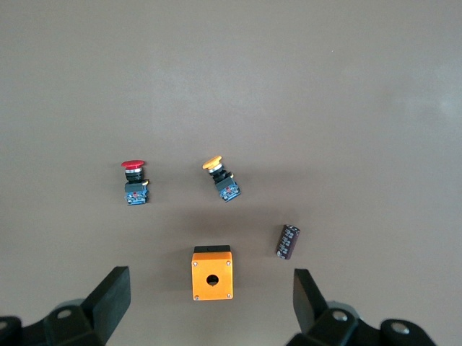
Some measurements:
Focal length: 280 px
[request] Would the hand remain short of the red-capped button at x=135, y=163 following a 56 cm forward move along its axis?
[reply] no
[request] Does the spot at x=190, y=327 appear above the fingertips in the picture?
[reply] no
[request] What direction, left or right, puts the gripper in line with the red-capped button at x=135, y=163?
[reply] left
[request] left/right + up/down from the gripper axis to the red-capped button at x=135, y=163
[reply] 16.0 cm to the left, 3.9 cm up
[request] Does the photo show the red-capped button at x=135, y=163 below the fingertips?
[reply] no
